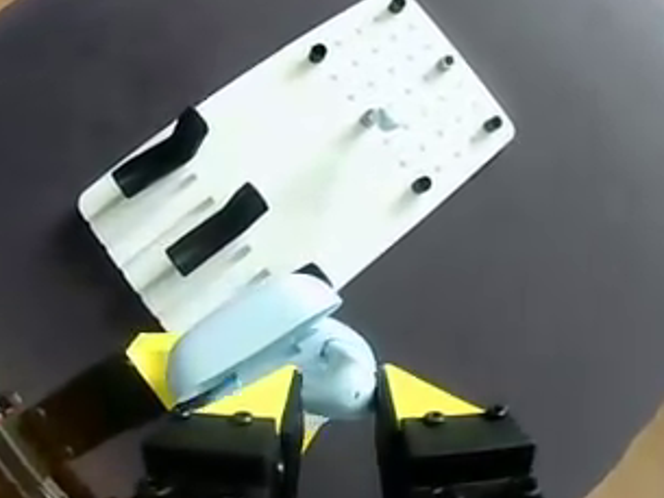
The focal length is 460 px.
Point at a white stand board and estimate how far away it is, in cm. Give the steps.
Pixel: (353, 140)
Endpoints: (237, 81), (365, 267)
Span in pixels = sqrt((365 - 237)^2 + (267 - 81)^2) = 226 px
Actual span: about 15.8 cm
Distance from the camera = focal length * actual span / span in pixels = 460 * 15.8 / 226 = 32.2 cm
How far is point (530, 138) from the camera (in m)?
0.37
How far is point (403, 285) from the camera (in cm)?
32.6
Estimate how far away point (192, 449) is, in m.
0.07
